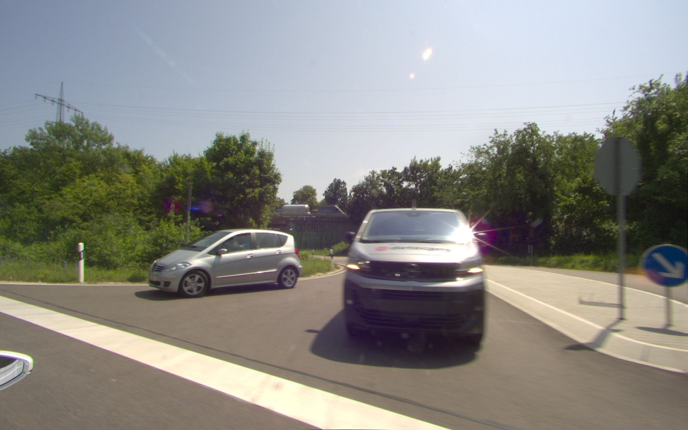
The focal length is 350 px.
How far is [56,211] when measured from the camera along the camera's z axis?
20.2 meters

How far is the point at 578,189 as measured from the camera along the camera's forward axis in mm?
29487

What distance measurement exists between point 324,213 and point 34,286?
54642 mm

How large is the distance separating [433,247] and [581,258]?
23.7 m

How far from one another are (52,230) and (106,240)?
20.3ft

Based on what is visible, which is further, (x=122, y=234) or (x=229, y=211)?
(x=229, y=211)

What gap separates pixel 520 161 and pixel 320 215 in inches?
1550

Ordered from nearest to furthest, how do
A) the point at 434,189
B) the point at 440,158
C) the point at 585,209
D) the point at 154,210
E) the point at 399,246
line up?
the point at 399,246 → the point at 154,210 → the point at 585,209 → the point at 434,189 → the point at 440,158

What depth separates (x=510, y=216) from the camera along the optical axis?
1309 inches

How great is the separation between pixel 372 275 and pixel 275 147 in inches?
851

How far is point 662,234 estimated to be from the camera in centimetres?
2432

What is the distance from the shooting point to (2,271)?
10.8 meters

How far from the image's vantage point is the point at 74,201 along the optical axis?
2360 centimetres

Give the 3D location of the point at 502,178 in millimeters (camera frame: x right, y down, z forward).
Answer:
(15442, -4038, 34412)

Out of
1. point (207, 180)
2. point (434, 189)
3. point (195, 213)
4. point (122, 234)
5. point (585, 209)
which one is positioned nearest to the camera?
point (122, 234)

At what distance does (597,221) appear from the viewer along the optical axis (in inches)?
1113

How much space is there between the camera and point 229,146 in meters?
22.2

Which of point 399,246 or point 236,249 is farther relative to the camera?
point 236,249

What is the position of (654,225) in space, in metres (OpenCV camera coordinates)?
(21.66, 0.29, 24.57)

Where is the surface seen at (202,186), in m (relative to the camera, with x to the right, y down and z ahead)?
(-8.81, -2.12, 21.82)

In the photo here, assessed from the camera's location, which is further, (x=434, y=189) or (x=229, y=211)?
(x=434, y=189)

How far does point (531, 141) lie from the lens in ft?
102

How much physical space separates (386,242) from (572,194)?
1537 inches
